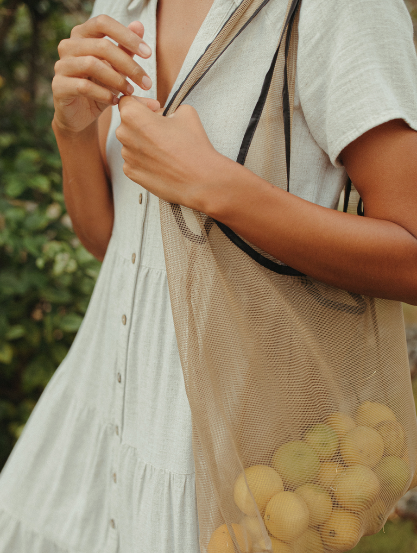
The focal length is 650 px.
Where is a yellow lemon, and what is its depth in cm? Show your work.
Location: (257, 487)
Edge pixels: (239, 507), (274, 470)
Size in pixels = sqrt((274 - 239)**2 + (507 - 470)**2) = 51 px
Real size ~ 5.2 cm
Distance from the camera = focal length * real size / size in pixels = 650 * 5.2 / 51 = 66.3 cm
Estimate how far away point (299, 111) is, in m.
0.728
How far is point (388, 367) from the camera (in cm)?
71.5
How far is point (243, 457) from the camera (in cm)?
66.5
